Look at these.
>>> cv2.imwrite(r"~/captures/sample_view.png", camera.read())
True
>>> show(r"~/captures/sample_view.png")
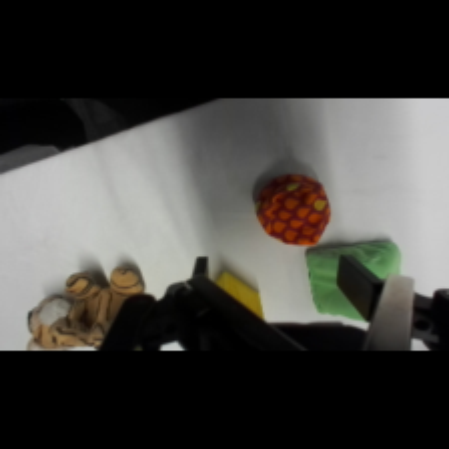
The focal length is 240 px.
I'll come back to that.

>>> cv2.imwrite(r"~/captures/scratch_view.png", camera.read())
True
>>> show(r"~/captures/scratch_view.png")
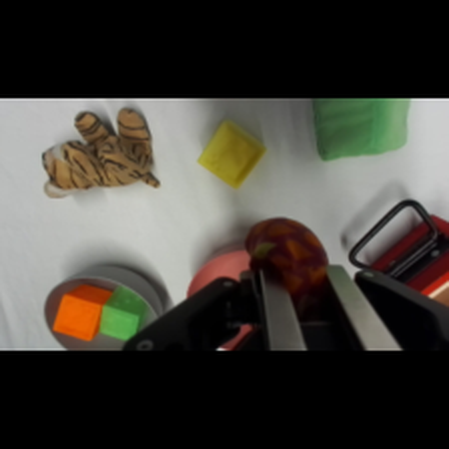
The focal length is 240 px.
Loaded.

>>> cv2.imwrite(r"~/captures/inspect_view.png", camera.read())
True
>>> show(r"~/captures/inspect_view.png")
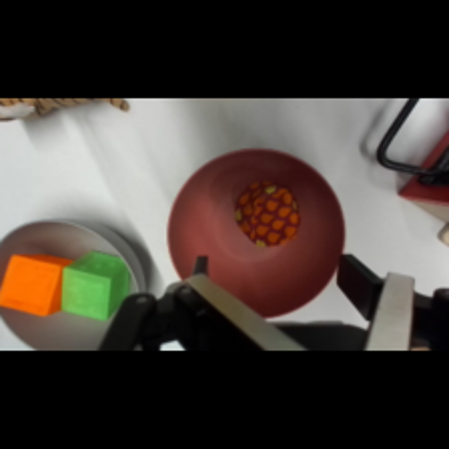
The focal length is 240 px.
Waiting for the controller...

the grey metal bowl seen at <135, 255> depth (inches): 11.5
